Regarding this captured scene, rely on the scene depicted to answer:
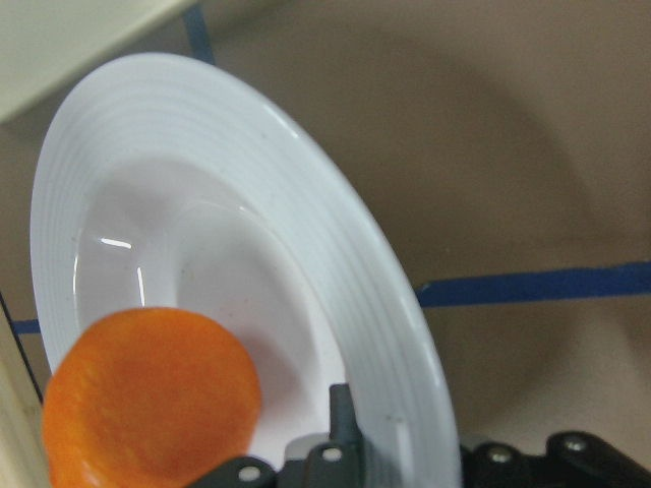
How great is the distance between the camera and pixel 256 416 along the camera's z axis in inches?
7.16

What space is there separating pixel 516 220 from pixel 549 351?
44mm

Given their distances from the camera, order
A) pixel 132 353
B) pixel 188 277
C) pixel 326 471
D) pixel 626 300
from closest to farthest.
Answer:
1. pixel 326 471
2. pixel 626 300
3. pixel 132 353
4. pixel 188 277

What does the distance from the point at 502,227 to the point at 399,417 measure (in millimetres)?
68

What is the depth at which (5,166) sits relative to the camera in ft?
0.891

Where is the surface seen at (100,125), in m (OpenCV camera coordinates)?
(-0.080, -0.042, 0.166)

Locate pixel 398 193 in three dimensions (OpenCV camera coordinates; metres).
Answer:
(0.024, -0.017, 0.159)

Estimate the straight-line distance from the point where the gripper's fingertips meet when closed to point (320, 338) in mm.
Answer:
30

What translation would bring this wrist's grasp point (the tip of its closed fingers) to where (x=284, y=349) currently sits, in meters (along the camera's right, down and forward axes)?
(-0.029, -0.016, 0.027)

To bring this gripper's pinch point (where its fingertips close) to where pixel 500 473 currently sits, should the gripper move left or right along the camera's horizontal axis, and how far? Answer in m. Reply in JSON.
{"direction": "right", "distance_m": 0.026}

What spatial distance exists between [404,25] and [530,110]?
0.045 metres

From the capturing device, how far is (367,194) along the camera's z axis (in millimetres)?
165

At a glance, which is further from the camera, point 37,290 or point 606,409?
point 37,290

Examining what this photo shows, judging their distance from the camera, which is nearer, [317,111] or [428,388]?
[428,388]

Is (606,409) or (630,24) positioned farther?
(606,409)

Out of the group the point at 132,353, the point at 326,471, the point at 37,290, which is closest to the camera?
the point at 326,471

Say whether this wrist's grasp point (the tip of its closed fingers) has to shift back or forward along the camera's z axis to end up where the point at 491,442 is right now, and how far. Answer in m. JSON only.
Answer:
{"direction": "back", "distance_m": 0.047}

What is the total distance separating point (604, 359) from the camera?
143mm

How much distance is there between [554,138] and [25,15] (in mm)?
236

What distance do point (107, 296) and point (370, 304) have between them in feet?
0.503

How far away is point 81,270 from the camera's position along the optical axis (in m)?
0.212

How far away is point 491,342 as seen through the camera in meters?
0.158

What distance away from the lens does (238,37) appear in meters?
0.172

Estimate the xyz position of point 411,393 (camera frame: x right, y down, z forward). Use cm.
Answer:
(1.9, 3.5, 11.0)

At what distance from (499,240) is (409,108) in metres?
0.050

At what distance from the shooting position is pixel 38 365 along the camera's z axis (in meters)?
0.326

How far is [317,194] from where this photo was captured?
0.113 m
